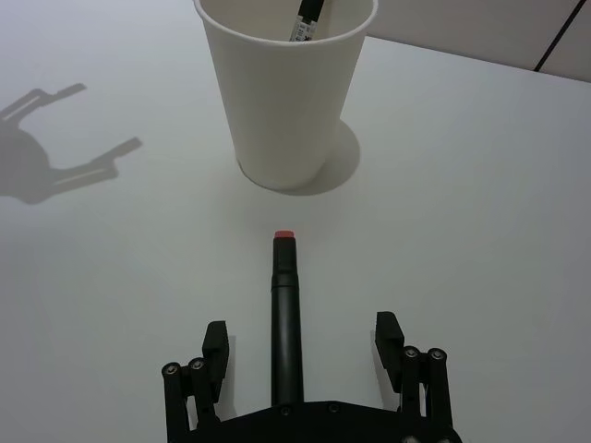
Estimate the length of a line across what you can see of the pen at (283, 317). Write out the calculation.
Real span ≈ 1.4 cm
Edges: (271, 317), (299, 317)
Span in the image = 299 - 271 = 28 px
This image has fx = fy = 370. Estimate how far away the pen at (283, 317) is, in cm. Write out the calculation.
Depth = focal length · real span / span in the image = 370 · 1.4 / 28 = 18.5 cm
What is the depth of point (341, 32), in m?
0.20
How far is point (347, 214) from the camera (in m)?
0.24
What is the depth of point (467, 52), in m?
0.36
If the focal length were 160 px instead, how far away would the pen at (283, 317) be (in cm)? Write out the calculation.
Depth = focal length · real span / span in the image = 160 · 1.4 / 28 = 8.0 cm
